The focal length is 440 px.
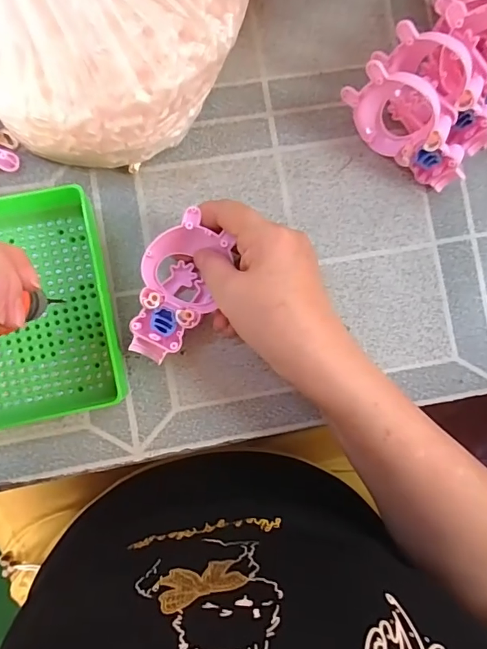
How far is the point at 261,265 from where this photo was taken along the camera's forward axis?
25.9 cm

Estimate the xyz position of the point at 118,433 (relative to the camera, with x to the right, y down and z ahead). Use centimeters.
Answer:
(-9.0, 7.9, 31.7)

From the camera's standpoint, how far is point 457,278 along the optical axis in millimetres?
337

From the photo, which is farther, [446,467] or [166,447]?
[166,447]

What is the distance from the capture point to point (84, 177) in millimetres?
328

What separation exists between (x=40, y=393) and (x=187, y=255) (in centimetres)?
14.0

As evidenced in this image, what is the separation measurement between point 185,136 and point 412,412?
25.4 centimetres

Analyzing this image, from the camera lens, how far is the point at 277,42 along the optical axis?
1.130 feet

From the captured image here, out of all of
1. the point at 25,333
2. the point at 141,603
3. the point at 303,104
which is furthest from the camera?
the point at 303,104

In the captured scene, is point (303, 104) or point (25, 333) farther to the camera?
point (303, 104)

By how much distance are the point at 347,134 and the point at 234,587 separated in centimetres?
31.3

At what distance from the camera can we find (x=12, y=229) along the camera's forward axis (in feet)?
1.022

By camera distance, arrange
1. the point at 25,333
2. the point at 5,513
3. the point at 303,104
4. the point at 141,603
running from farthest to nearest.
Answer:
the point at 5,513 → the point at 303,104 → the point at 25,333 → the point at 141,603

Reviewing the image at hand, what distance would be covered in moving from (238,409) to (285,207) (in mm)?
155

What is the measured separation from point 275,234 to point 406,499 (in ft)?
0.609

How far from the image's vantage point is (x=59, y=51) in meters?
0.235

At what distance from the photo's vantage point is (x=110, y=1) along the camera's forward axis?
9.35 inches

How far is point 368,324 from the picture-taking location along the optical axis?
33.1cm

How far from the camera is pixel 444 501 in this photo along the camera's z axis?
0.865ft

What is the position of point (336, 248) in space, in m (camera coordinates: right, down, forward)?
(0.071, -0.058, 0.334)

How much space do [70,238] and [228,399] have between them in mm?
161

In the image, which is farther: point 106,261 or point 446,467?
point 106,261

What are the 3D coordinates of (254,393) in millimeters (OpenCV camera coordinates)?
(8, 51, 324)
